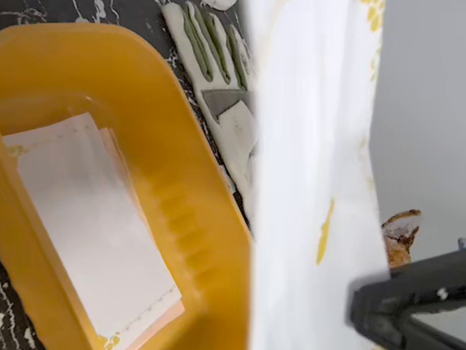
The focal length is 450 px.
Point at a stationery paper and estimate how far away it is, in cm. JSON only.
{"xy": [75, 179], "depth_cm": 28.2}
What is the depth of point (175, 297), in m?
0.317
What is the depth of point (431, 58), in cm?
58.9
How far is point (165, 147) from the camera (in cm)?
32.7
